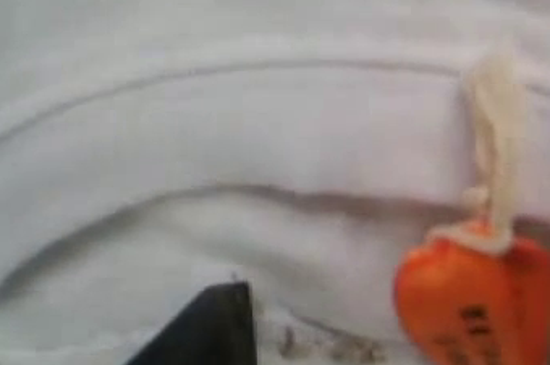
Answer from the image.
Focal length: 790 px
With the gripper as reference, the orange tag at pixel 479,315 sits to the right.
